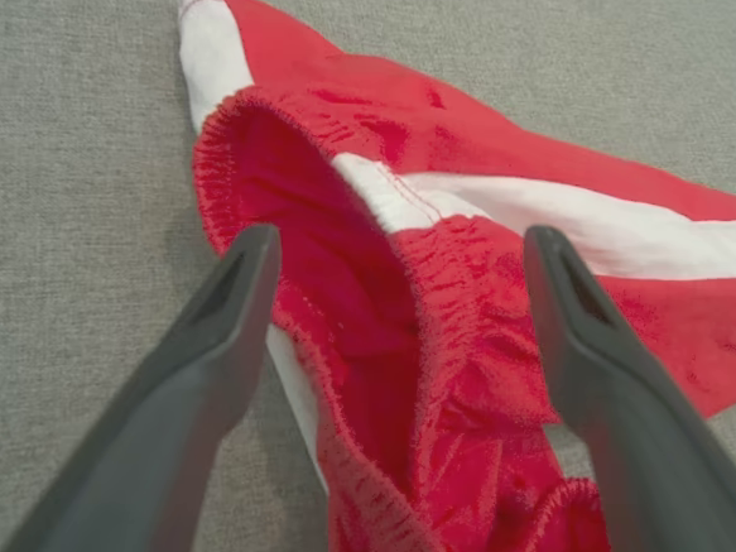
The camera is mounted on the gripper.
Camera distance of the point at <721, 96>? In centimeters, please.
Somewhere near 32.2 cm.
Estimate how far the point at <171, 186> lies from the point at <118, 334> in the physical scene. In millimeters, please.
About 47 mm apart.
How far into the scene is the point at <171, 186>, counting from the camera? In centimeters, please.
Looks like 18.7 cm.
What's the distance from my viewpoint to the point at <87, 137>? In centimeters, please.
Depth: 18.2 cm.
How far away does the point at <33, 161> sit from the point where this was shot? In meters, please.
The depth is 0.174 m.
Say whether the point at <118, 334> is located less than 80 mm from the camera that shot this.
No
